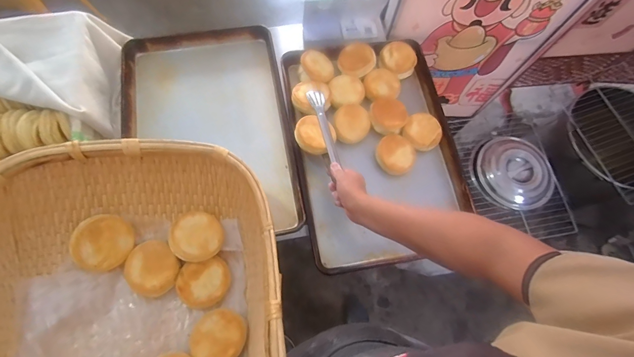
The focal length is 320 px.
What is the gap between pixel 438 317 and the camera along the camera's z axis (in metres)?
1.554

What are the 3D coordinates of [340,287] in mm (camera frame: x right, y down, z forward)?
(110, 508, 1505)

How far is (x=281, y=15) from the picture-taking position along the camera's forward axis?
2067mm

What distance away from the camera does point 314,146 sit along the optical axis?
2.449ft

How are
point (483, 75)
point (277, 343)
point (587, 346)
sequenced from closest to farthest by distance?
point (587, 346) → point (277, 343) → point (483, 75)

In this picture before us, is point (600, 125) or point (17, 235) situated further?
point (600, 125)

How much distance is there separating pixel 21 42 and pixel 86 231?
571 mm

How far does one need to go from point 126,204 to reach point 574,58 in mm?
2076

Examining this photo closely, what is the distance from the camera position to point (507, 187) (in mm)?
1280

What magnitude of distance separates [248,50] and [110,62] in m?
0.361

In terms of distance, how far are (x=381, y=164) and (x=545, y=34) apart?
0.713m

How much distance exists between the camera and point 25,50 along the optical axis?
0.791 meters

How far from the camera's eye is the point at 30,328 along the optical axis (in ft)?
1.778

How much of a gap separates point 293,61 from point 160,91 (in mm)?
371

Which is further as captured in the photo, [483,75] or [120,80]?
[483,75]

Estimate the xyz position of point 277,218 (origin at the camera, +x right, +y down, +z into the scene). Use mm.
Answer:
(-98, 99, 797)

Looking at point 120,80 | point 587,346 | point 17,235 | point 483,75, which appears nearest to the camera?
point 587,346

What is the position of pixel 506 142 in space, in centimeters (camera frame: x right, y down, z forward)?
(80.8, -15.4, 137.3)

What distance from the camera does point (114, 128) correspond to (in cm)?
83.0

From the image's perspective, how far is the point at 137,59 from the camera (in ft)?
2.922

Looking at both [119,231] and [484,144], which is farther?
[484,144]

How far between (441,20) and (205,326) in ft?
3.215

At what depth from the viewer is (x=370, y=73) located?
88.9 centimetres
